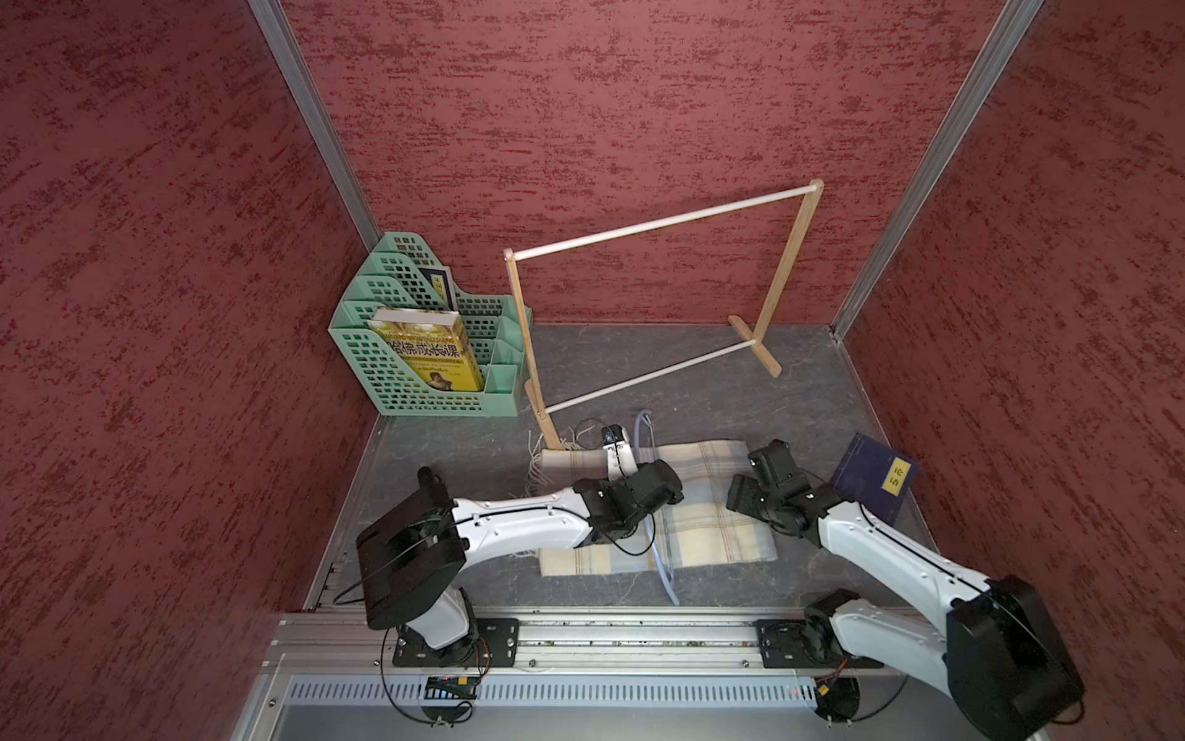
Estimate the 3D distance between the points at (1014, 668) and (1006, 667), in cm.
1.0
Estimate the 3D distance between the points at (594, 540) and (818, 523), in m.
0.30
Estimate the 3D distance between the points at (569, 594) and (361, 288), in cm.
76.1
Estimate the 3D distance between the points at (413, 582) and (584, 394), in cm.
67.3
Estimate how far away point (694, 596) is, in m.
0.81
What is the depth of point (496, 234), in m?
1.05
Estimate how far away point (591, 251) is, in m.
1.09
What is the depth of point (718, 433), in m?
1.02
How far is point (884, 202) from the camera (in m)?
0.98
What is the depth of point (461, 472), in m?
0.96
